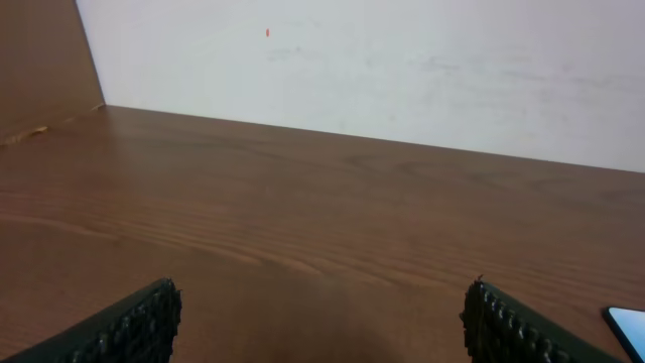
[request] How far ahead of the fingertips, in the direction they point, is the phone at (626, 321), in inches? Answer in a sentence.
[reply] Measured along the approach axis, the fingertips are short of the phone at (626, 321) by 5.3 in.
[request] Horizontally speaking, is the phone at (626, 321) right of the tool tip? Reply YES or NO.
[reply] YES.
